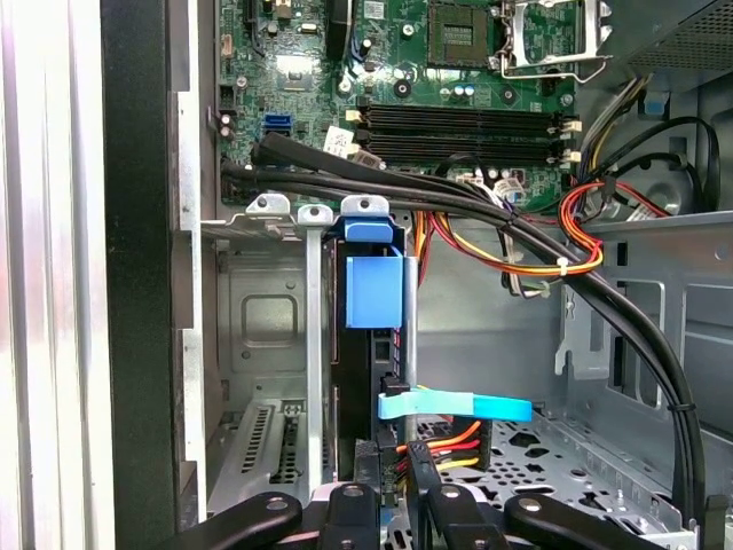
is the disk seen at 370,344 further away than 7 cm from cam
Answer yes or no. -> yes
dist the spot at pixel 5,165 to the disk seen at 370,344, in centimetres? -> Looks like 28.0 cm.
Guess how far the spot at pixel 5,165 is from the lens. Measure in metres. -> It's 0.289 m away.
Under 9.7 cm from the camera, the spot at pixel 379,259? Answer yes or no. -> no
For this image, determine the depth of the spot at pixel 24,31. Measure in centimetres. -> Somewhere near 28.7 cm.
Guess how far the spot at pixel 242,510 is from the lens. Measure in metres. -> I'd estimate 0.103 m.
